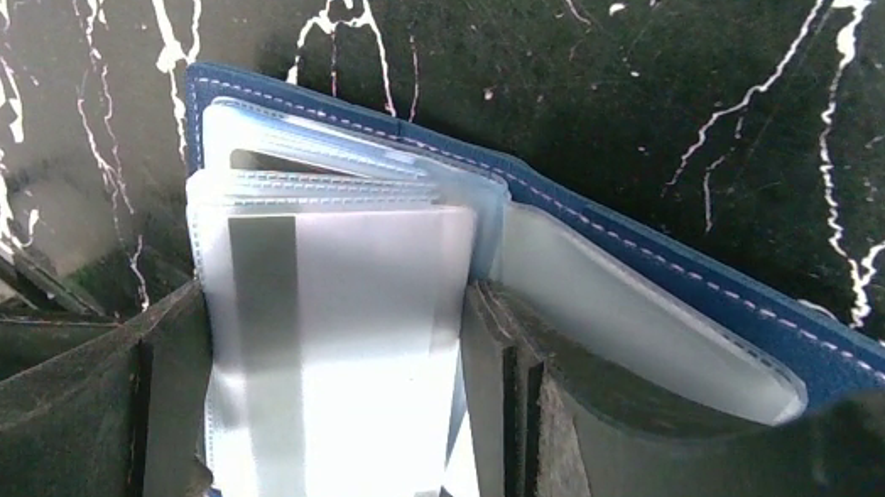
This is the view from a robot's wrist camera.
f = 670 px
Question: Is the fingertip distance to the blue cover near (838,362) shorter than 0.04 metres?
Options: No | Yes
Answer: No

